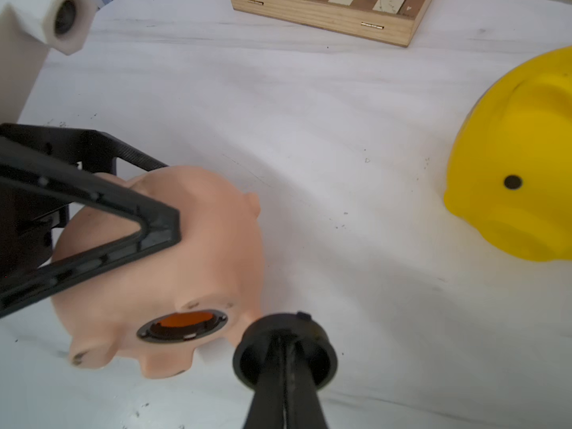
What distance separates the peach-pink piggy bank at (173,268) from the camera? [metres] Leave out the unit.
0.118

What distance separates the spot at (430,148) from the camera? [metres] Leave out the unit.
0.235

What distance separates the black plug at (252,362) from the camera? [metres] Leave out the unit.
0.091

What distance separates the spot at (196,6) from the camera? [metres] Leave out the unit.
0.385

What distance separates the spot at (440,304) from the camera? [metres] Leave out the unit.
0.184

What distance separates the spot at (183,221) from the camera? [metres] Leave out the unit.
0.127

